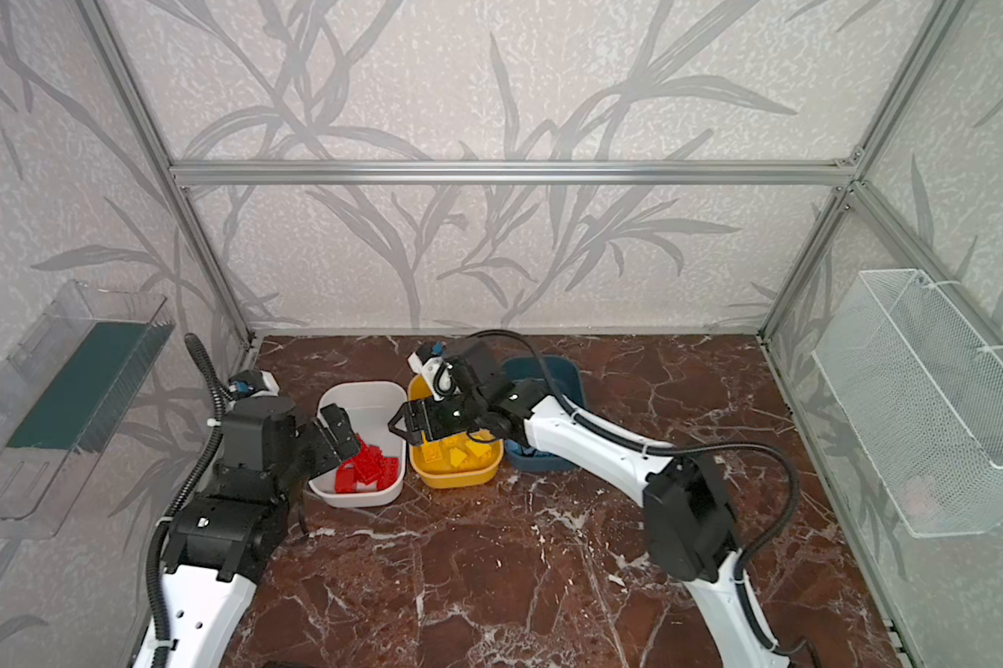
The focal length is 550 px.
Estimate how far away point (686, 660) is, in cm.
80.9
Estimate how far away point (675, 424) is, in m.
1.076
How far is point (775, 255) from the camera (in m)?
1.126
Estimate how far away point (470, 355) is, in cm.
71.9
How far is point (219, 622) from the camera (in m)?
0.442
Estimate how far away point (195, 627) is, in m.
0.431
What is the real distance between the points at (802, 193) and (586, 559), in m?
0.773
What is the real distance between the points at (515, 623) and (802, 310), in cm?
87.3
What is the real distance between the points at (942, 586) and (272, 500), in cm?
94.9
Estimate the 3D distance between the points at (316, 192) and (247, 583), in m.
0.758
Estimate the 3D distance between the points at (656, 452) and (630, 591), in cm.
38.6
